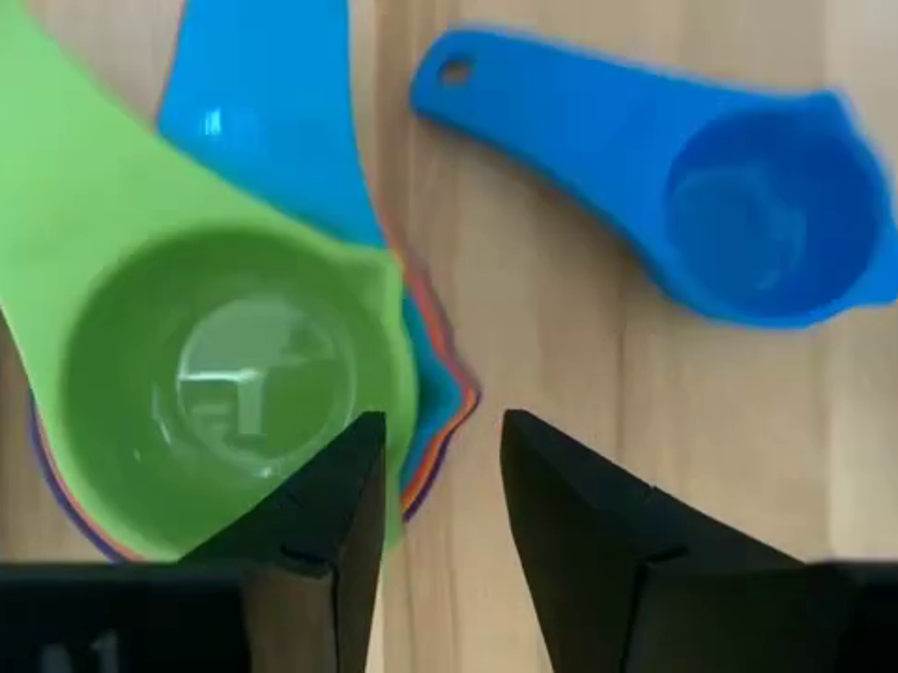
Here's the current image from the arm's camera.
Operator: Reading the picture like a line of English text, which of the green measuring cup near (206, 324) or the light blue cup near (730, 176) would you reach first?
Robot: the green measuring cup
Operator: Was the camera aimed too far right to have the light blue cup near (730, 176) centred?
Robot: no
